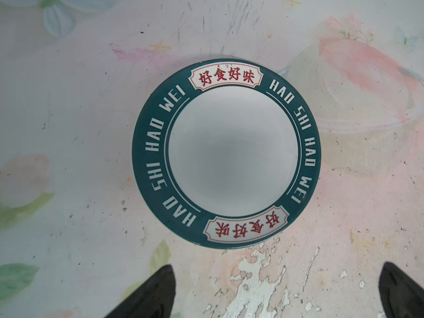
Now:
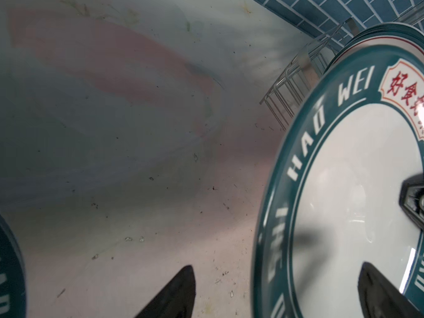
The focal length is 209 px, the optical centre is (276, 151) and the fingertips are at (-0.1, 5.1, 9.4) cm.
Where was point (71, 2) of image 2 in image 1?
[342, 32]
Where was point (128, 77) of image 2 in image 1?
[363, 74]
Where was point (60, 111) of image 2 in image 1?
[330, 88]
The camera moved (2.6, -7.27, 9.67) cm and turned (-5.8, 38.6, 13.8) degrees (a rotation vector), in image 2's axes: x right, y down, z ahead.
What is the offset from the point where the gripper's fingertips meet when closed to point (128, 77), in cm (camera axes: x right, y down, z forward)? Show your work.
Same point in image 1: (363, 74)
Lens distortion: small
Without the rotation = (363, 74) rotated by (5.8, -38.6, -13.8) degrees = (193, 48)
Parallax in x = 193 − 128 = 65 px
Pixels from centre = 193 − 276 = -83 px
Depth = (focal length × move right − pixels from centre × move ahead) ÷ parallax = (209 × 2.6 − (-83) × 9.67) ÷ 65 = (543.4 − (-802.61)) ÷ 65 = 1346.01 ÷ 65 = 20.7 cm
Right of the camera ≈ -14.6 cm
Down from the camera ≈ -6.9 cm
From the fingertips = (right, down, depth) − fingertips = (-14.6, -6.9, 20.7) − (-0.1, 5.1, 9.4) = (-14.5, -12.0, 11.3) cm
Would the fingertips close on that exact spot? no
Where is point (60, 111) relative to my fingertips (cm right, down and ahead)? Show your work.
Same point in image 1: (330, 88)
Lens distortion: small
Without the rotation = (330, 88) rotated by (5.8, -38.6, -13.8) degrees = (160, 63)
Parallax in x = 160 − 60 = 100 px
Pixels from centre = 160 − 276 = -116 px
Depth = (focal length × move right − pixels from centre × move ahead) ÷ parallax = (209 × 2.6 − (-116) × 9.67) ÷ 100 = (543.4 − (-1121.72)) ÷ 100 = 1665.12 ÷ 100 = 16.7 cm
Right of the camera = (x − centre x) × depth ÷ focal length = (60 − 276) × 16.7 ÷ 209 = -17.3 cm
Down from the camera = (y − centre y) × depth ÷ focal length = (111 − 151) × 16.7 ÷ 209 = -3.2 cm
From the fingertips = (right, down, depth) − fingertips = (-17.3, -3.2, 16.7) − (-0.1, 5.1, 9.4) = (-17.2, -8.3, 7.3) cm
Would the fingertips close on that exact spot? no
